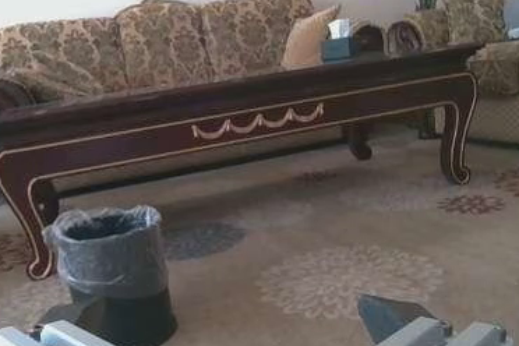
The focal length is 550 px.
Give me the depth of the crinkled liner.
roughly 1.054 m
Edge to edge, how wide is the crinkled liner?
roughly 0.214 m
